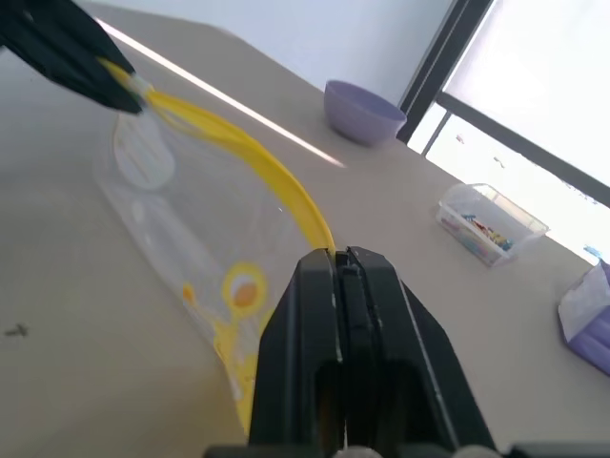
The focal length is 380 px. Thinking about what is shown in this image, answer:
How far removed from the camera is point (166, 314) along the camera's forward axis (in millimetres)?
211

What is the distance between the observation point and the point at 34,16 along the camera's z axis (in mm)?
185

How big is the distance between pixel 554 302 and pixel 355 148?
319mm

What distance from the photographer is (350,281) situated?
0.075 m

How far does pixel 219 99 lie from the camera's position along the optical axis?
50.5 cm

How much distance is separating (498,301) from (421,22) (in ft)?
2.290

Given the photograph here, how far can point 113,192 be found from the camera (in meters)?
0.266

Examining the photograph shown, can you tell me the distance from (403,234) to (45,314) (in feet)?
1.064

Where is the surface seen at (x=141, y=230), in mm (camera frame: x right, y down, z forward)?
(-106, 1, 248)

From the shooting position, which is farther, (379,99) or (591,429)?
(379,99)

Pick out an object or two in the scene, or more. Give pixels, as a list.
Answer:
- clear plastic bag (180,239)

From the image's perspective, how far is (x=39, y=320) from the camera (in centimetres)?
18.2

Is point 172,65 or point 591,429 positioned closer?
point 591,429

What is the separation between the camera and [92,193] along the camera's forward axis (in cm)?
26.1

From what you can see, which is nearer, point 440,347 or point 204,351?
point 440,347

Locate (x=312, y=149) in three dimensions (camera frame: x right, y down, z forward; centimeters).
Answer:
(1.4, -10.3, 49.2)

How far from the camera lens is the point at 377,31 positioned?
2.782ft

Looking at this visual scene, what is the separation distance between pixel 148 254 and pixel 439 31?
2.832 ft
